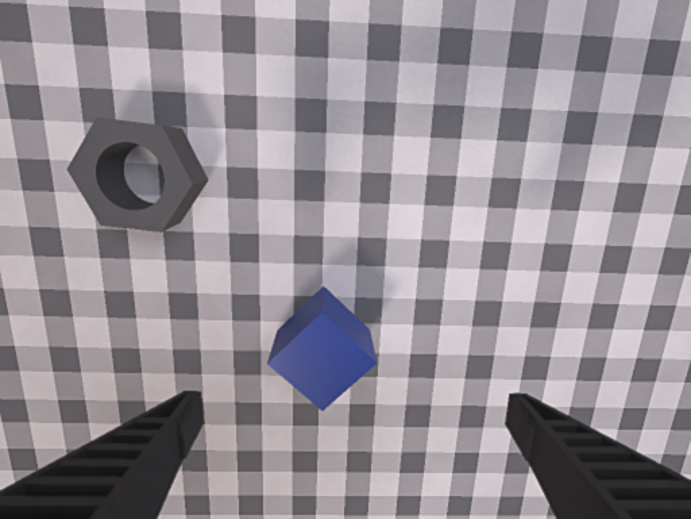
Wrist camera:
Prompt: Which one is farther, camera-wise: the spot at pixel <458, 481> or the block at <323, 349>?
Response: spot at pixel <458, 481>

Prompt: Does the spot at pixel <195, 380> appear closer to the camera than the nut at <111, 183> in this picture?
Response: no

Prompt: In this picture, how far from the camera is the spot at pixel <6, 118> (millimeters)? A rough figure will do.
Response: 157

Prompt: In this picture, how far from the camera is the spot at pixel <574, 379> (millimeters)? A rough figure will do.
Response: 197

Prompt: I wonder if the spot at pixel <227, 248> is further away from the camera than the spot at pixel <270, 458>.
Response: no

